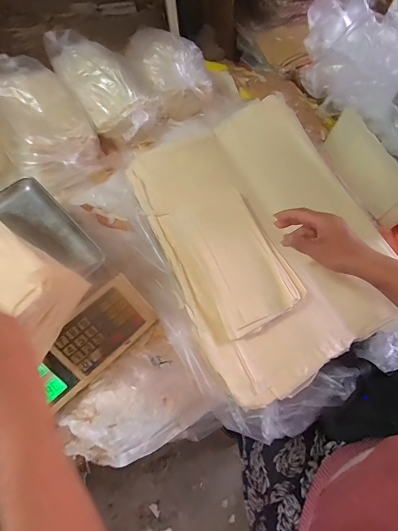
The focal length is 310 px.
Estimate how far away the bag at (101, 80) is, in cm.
69.2
